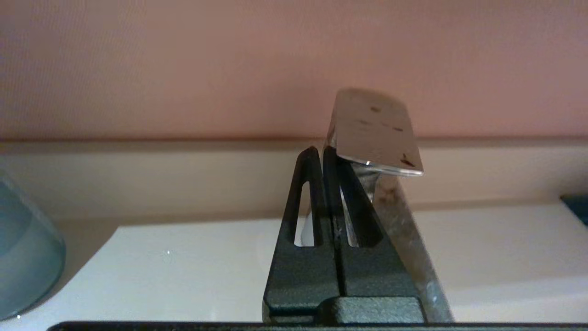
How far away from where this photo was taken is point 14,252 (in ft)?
0.641

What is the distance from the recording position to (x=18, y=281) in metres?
0.207

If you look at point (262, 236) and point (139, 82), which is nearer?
point (139, 82)

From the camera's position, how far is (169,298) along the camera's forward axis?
23.6 centimetres

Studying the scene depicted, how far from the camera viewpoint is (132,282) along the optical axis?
242 mm

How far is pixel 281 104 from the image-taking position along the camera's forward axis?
231 millimetres

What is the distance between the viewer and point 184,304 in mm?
234

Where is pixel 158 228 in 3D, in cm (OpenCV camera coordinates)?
(-12.8, 5.5, 28.0)

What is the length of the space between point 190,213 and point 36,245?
11.9 cm

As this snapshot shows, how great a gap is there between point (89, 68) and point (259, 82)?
0.113 m

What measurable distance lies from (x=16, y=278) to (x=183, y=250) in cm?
11.3

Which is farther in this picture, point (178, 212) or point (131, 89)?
point (178, 212)

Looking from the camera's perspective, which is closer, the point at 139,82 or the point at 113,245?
the point at 139,82

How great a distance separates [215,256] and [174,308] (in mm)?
51

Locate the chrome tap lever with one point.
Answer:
[375, 130]

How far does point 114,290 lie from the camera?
238 mm

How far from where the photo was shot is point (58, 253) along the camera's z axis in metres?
0.232

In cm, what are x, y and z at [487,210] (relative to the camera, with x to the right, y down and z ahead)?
(20.5, 4.3, 30.9)
